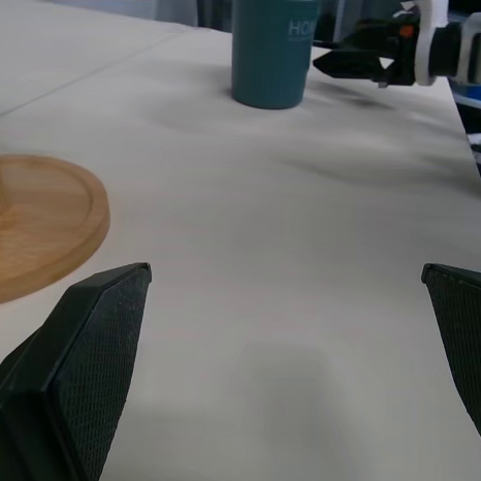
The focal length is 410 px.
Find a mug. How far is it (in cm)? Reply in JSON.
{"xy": [273, 52], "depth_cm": 36.1}
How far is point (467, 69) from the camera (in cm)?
37.5
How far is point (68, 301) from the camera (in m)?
0.073
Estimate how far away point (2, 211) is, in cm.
21.8
